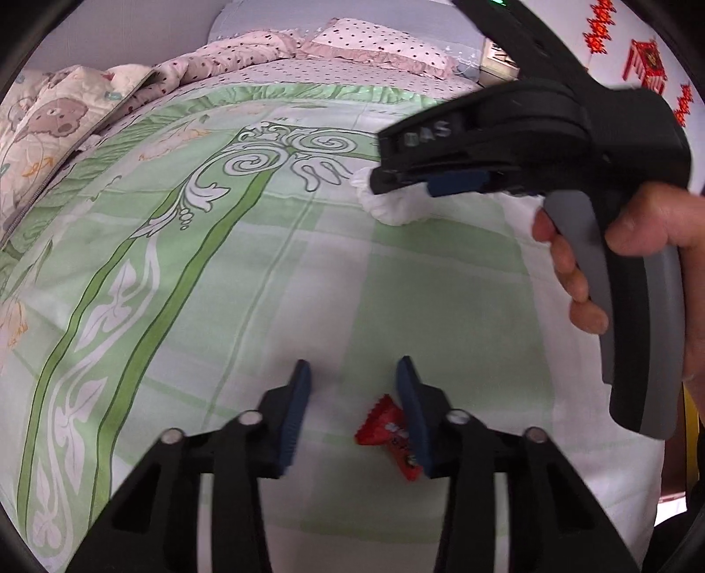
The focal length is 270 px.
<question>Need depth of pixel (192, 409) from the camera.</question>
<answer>Approximately 104 mm.</answer>
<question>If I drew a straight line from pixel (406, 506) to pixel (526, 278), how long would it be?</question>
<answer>Approximately 172 mm.</answer>
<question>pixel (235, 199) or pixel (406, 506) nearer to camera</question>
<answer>Pixel (406, 506).</answer>
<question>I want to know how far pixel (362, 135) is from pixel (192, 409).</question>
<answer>Approximately 336 mm.</answer>
